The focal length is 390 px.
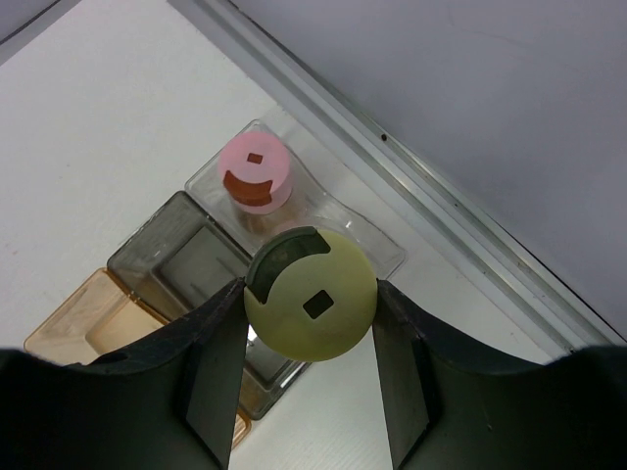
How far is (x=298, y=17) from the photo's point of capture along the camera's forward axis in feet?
1.214

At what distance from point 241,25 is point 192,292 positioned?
0.291 metres

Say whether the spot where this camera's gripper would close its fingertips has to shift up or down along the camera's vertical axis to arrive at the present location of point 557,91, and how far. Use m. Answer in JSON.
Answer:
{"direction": "up", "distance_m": 0.104}

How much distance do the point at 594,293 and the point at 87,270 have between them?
18.17 inches

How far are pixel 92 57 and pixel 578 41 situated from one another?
41.5 centimetres

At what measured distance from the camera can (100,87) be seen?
38.1 centimetres

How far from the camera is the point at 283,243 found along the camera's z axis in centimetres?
13.3

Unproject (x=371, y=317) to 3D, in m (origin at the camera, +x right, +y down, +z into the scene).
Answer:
(0.021, 0.028, 0.130)

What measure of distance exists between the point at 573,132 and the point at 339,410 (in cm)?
26.7

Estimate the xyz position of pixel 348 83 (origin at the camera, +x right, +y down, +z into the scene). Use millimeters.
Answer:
(39, -154, 397)

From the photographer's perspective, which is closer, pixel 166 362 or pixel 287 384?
pixel 166 362

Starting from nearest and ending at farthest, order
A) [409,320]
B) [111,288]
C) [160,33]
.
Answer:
1. [409,320]
2. [111,288]
3. [160,33]

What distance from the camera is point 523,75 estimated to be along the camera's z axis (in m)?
0.233

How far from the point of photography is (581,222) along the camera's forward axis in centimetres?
29.4

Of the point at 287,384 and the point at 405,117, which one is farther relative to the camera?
the point at 405,117

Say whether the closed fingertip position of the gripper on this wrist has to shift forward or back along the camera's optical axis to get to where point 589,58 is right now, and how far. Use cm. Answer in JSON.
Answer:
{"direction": "forward", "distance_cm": 4.6}

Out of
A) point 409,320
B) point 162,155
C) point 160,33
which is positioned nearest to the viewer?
point 409,320

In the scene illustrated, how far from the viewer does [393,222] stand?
350mm

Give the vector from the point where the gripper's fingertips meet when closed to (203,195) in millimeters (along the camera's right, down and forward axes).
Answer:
(-81, -50, 144)

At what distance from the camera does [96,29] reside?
0.394 meters

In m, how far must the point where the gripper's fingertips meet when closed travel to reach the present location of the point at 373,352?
0.208

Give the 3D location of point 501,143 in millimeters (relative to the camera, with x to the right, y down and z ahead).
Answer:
(147, -69, 295)

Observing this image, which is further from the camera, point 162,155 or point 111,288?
point 162,155

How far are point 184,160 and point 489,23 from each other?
0.269 m

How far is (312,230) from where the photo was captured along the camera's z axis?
134 millimetres

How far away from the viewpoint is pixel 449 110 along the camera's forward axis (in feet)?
1.024

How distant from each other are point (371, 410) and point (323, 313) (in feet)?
0.769
